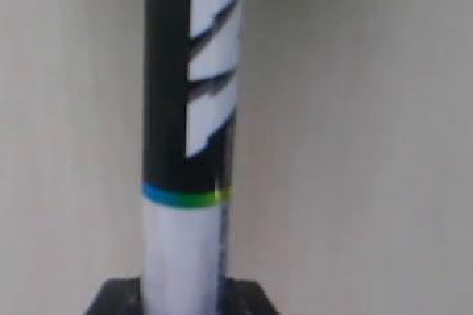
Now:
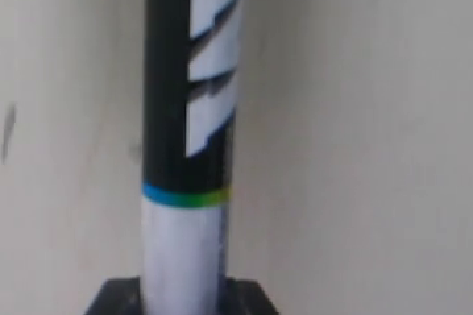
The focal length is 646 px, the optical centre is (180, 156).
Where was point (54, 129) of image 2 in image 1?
out of view
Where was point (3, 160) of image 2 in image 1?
out of view
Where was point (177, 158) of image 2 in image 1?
moved
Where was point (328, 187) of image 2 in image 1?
out of view
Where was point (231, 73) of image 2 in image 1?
moved
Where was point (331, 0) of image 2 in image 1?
out of view
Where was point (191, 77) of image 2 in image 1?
moved
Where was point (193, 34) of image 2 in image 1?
moved
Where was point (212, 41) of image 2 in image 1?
moved
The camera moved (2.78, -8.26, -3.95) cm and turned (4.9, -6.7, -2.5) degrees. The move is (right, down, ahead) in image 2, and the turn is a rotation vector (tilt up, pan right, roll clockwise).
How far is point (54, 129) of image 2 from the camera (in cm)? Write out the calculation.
Match in image 1: out of view, so can't triangulate
Depth ≈ 15.6 cm
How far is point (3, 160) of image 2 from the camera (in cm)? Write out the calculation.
Match in image 1: out of view, so can't triangulate
Depth ≈ 16.0 cm
